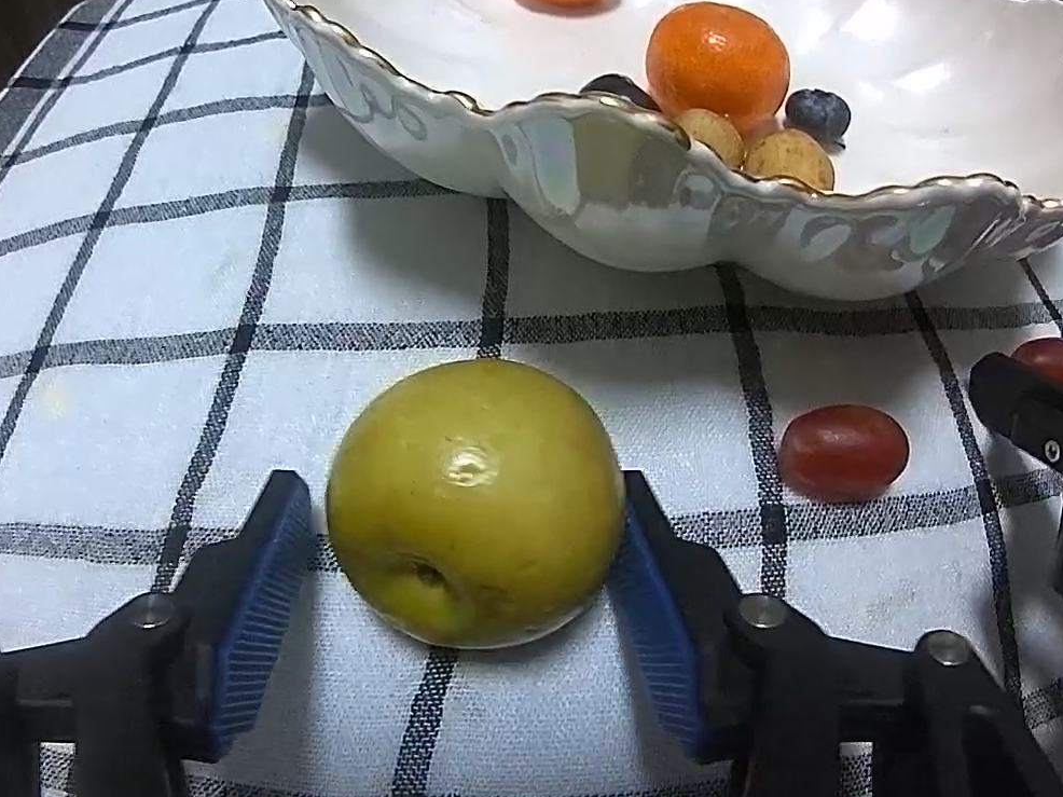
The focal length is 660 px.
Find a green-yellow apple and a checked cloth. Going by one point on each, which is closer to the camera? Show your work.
Green-yellow apple: at (477, 502), depth ≈ 8.6 cm
Checked cloth: at (140, 273), depth ≈ 17.2 cm
Comparison: 8.6 < 17.2
Answer: green-yellow apple
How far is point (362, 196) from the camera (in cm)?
18.6
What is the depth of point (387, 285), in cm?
16.5
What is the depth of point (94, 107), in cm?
23.0
